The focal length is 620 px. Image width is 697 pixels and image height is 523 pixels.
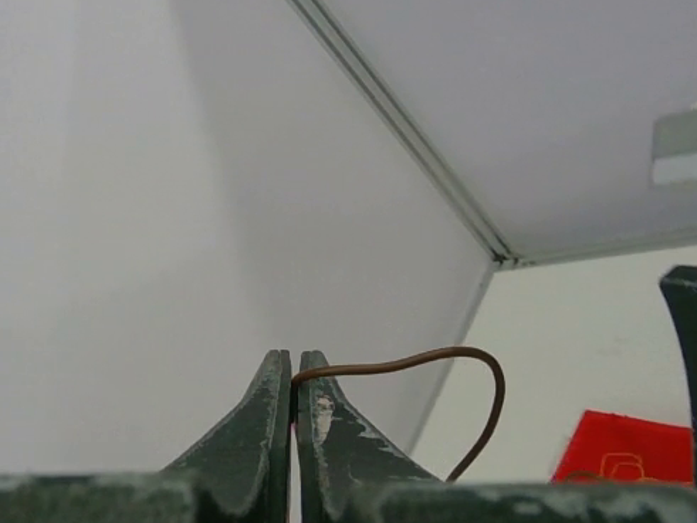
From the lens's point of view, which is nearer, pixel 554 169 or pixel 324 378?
pixel 324 378

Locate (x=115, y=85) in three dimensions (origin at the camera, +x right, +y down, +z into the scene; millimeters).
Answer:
(-270, -202, 698)

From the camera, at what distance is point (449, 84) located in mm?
909

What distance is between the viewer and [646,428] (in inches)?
23.59

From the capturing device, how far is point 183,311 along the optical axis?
0.72 m

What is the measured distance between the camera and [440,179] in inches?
40.65

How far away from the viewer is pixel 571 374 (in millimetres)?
805

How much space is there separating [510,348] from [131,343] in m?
0.53

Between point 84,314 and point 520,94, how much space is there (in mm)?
634

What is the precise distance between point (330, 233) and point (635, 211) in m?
0.45

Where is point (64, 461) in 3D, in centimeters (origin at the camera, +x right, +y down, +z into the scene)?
(-29.5, 20.7, 60.8)

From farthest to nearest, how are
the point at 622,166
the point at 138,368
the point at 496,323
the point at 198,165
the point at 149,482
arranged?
the point at 496,323 > the point at 622,166 > the point at 198,165 > the point at 138,368 > the point at 149,482

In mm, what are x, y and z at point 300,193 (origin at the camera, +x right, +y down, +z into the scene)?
(-68, -93, 852)

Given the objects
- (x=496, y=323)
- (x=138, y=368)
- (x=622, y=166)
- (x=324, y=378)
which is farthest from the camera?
(x=496, y=323)

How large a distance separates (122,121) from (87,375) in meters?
0.29

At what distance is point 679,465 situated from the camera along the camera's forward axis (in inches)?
23.81

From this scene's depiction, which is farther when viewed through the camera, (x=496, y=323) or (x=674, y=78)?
(x=496, y=323)

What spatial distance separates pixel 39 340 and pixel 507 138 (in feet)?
2.27

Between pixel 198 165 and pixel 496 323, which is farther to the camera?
pixel 496 323

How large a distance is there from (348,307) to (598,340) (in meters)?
0.33

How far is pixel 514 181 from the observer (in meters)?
0.99

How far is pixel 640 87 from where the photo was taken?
2.575 feet

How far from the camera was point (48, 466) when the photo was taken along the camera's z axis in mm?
598
